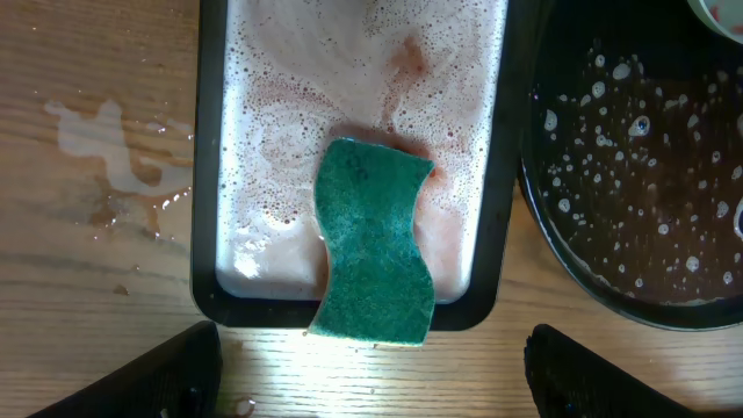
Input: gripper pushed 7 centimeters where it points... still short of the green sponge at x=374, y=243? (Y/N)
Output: Y
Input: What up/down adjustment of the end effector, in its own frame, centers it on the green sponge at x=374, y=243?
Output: down by 4.6 centimeters
